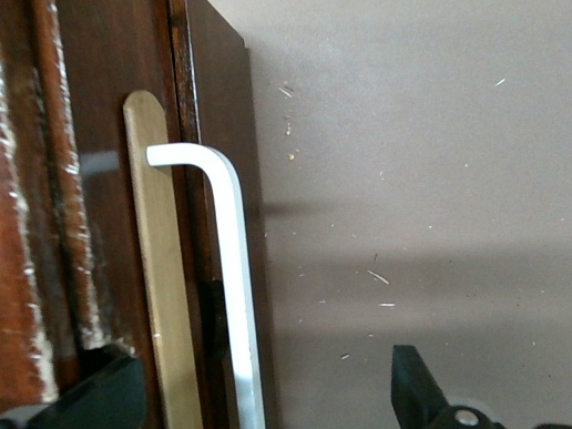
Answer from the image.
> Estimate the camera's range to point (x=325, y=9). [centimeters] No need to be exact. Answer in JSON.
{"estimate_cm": 29}
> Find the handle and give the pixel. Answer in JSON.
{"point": [252, 392]}
